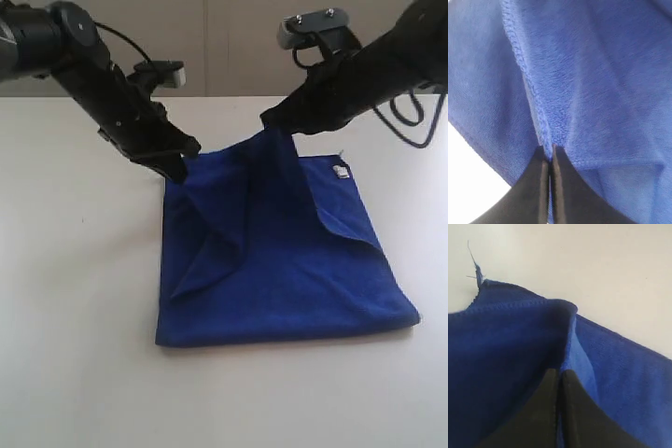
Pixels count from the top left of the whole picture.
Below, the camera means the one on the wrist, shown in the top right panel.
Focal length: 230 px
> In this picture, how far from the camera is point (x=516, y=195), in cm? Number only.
7.4
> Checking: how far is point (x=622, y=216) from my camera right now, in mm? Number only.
65
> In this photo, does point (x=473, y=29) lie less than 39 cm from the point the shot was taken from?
Yes.
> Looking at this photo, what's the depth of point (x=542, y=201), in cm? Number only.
7.3
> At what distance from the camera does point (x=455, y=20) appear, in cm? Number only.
18.6
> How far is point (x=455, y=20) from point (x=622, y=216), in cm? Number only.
19.1
